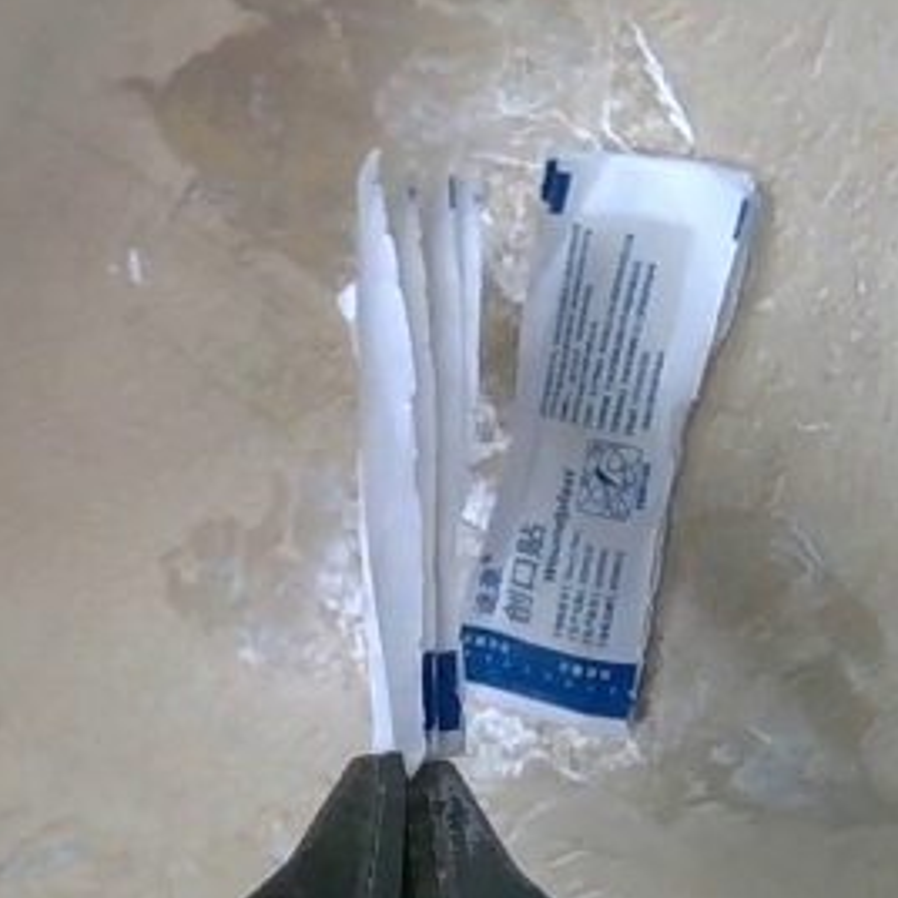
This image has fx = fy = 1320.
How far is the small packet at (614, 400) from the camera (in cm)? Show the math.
True span: about 8.4 cm
Edges: (558, 720), (658, 159)
Span in the image = sqrt((658 - 558)^2 + (720 - 159)^2) = 570 px
Depth = focal length * true span / span in the image = 1320 * 8.4 / 570 = 19.5 cm
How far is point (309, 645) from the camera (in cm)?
23.2
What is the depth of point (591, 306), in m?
0.192
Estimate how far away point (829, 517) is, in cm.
19.0
